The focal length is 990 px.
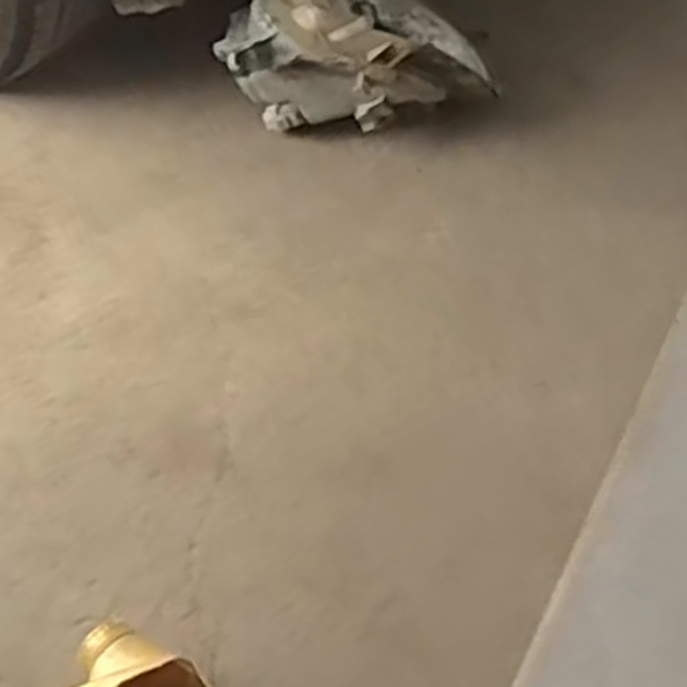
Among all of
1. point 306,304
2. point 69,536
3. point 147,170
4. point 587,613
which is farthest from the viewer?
point 147,170

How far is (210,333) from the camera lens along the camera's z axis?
1.201 metres

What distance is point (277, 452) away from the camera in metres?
1.070

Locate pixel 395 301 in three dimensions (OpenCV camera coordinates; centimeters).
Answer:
(6.3, -5.1, 119.3)

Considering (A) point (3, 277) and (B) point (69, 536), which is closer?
(B) point (69, 536)

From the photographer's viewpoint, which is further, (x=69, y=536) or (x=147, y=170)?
(x=147, y=170)

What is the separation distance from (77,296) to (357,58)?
470mm

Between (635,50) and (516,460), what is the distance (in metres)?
0.765

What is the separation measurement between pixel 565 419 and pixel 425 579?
23.9 cm

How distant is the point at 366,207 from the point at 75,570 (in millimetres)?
583

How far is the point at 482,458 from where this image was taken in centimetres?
103.7

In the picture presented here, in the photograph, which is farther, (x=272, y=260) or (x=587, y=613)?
(x=272, y=260)

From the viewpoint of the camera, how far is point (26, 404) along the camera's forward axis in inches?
46.14

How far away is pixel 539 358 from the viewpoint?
3.648 ft

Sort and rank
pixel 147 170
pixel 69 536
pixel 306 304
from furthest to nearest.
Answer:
pixel 147 170 > pixel 306 304 > pixel 69 536

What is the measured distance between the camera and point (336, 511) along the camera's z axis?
1018 millimetres

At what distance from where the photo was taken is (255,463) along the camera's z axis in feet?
3.500

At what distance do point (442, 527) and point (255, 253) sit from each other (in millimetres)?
474

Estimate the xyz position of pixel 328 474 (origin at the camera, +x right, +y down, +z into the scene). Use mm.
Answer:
(-15, 137, 1045)

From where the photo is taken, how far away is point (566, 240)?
1206 mm

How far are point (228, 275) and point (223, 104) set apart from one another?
343 mm

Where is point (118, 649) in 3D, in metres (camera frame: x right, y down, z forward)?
(-0.199, 0.272, 0.904)

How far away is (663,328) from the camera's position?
3.688ft
